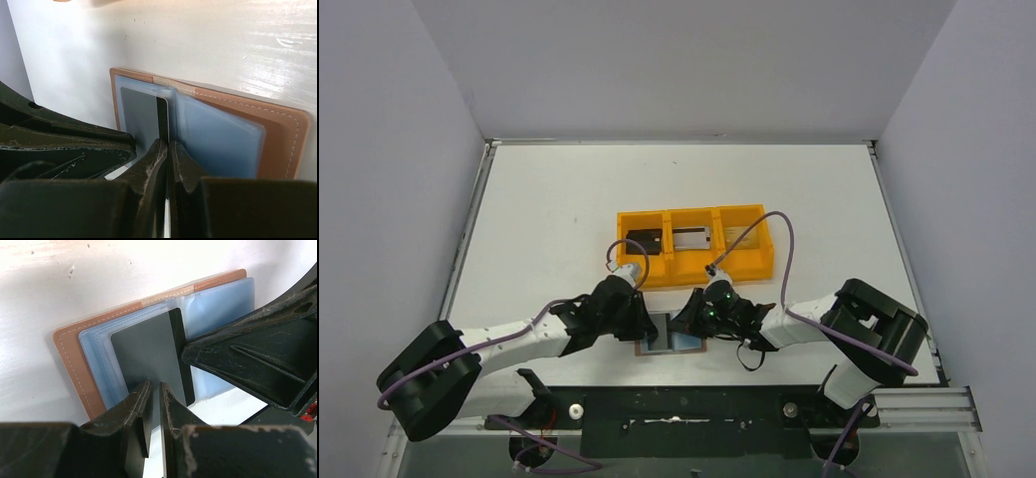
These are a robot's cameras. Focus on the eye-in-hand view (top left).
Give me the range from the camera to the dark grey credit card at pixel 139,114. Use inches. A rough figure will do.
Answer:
About 7 in.
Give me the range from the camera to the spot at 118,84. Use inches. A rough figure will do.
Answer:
About 7 in.
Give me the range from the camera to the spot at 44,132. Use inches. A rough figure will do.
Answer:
About 6 in.
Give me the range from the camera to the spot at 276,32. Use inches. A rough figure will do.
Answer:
About 3 in.
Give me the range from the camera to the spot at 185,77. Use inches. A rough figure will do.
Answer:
About 5 in.
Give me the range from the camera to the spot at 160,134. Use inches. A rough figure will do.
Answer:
About 6 in.
